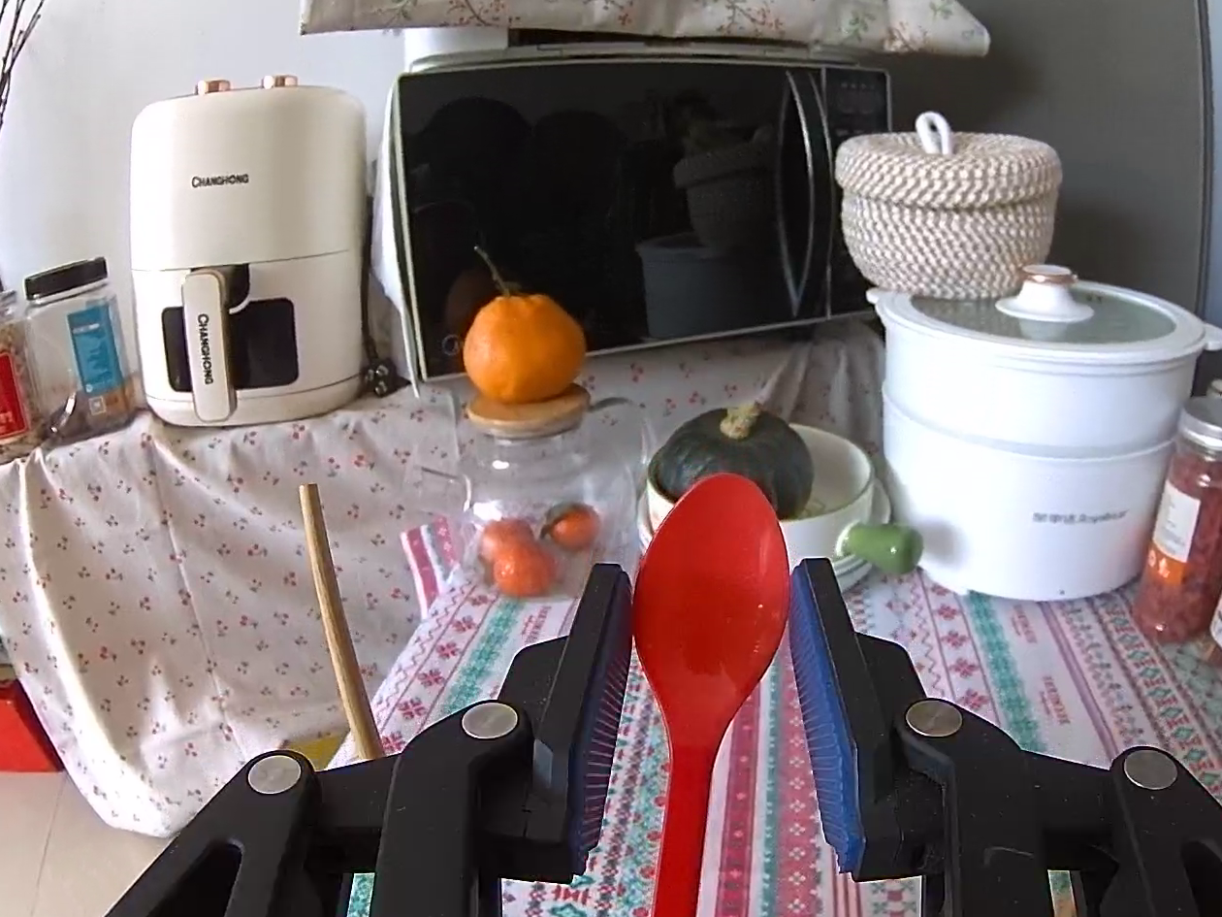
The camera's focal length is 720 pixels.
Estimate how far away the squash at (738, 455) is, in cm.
47.2
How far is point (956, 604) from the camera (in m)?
0.45
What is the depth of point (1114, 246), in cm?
63.9
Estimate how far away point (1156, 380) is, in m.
0.36
